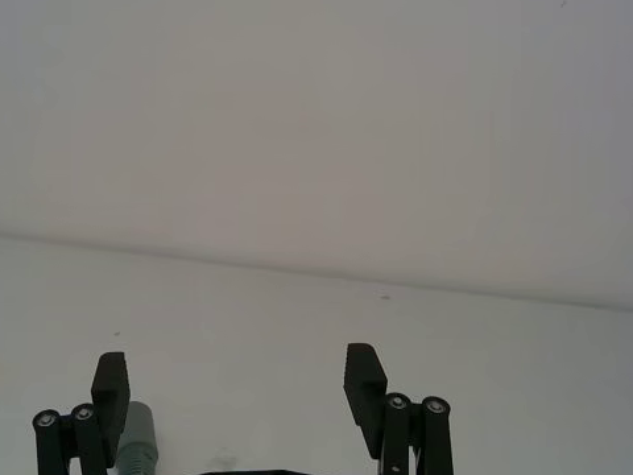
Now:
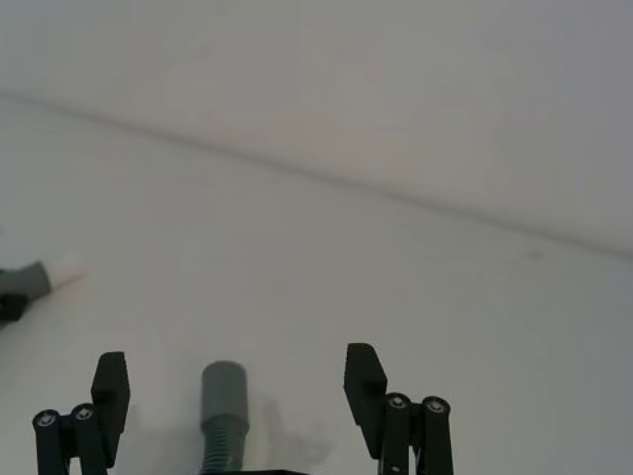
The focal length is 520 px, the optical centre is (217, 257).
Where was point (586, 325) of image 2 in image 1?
[439, 342]
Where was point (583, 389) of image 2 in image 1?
[444, 391]
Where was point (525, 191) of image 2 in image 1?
[376, 245]
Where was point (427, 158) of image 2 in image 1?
[294, 227]
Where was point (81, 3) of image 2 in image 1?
out of view
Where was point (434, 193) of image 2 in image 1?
[305, 256]
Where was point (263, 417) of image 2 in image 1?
[175, 455]
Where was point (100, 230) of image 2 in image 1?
[6, 317]
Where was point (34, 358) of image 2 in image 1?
out of view
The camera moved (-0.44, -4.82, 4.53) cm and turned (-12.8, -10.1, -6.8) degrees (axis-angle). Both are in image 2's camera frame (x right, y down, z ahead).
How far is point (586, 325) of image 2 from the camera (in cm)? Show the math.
Match in image 1: (439, 342)
Lens distortion: small
Without the rotation = (439, 342) rotated by (12.8, 10.1, 6.8) degrees = (546, 261)
Disparity in y = 261 - 325 = -64 px
Pixels from centre = 261 - 257 = 4 px
Depth = (focal length · move down - pixels from centre · move ahead) / disparity = (520 · (-4.82) - 4 · 4.53) / (-64) = (-2506.4 - 18.12) / (-64) = -2524.52 / (-64) = 39.4 cm
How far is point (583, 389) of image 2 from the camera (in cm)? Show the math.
Match in image 1: (444, 391)
Lens distortion: small
Without the rotation = (444, 391) rotated by (12.8, 10.1, 6.8) degrees = (539, 312)
Disparity in y = 312 - 389 = -77 px
Pixels from centre = 312 - 257 = 55 px
Depth = (focal length · move down - pixels from centre · move ahead) / disparity = (520 · (-4.82) - 55 · 4.53) / (-77) = (-2506.4 - 249.15) / (-77) = -2755.55 / (-77) = 35.8 cm
